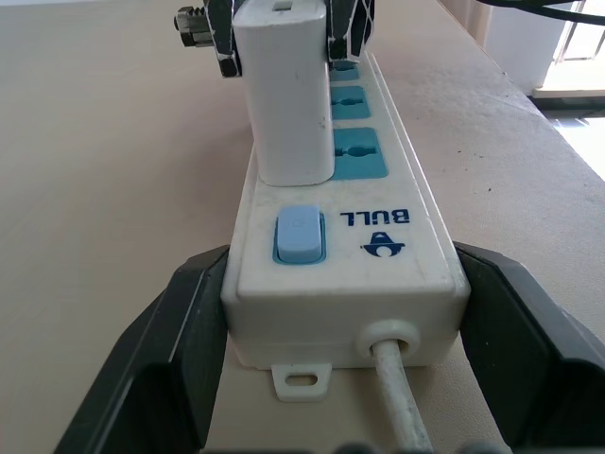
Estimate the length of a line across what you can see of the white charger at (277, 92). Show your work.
True size ≈ 2.2 cm
Edges: (246, 94), (329, 90)
Size in the image = sqrt((329 - 246)^2 + (94 - 90)^2) = 83 px
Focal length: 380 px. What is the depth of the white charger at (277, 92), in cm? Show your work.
Depth = focal length * true size / size in the image = 380 * 2.2 / 83 = 10.1 cm
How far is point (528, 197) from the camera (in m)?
0.152
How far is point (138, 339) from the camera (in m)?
0.064
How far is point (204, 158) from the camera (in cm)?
19.1
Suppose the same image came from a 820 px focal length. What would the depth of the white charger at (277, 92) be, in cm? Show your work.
Depth = focal length * true size / size in the image = 820 * 2.2 / 83 = 21.7 cm
